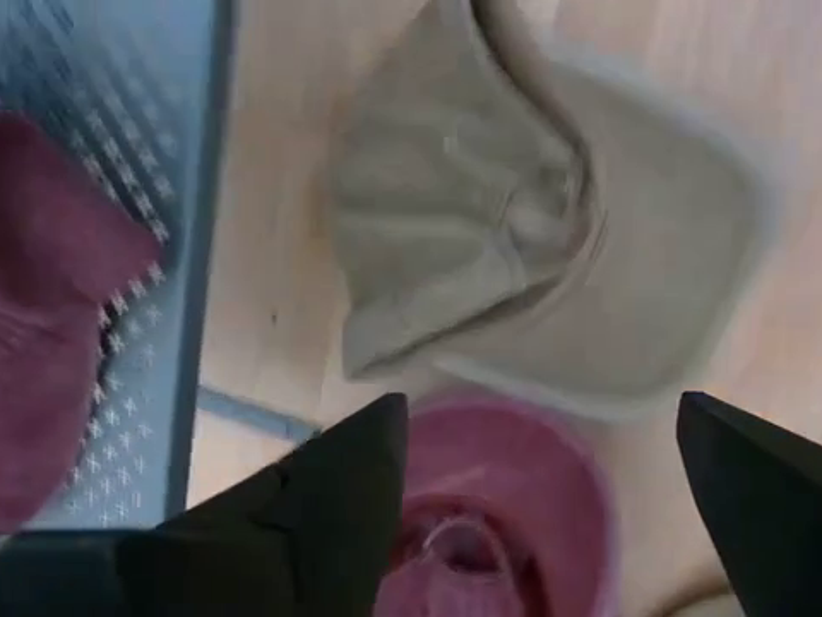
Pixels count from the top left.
1. If this photo were mirrored side-to-side, on which side of centre would the tan hat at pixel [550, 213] be: right or left?
left
2. If the camera rolled a full turn around its lens axis, which side of the image would the maroon fabric at pixel [41, 247] be on, left or right?
left
3. To push the tan hat off the farther of the photo's left and right edges, which side of it do I poke, left or right?
right
